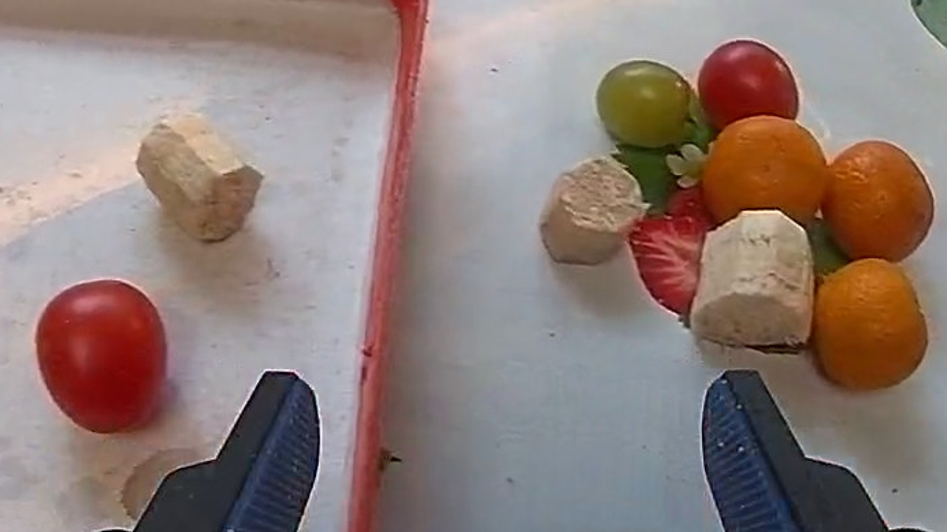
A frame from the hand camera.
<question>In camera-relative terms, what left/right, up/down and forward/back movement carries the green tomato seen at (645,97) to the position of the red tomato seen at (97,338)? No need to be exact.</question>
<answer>Left: 0.13 m; down: 0.06 m; back: 0.08 m</answer>
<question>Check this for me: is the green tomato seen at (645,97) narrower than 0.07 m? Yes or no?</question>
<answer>Yes</answer>
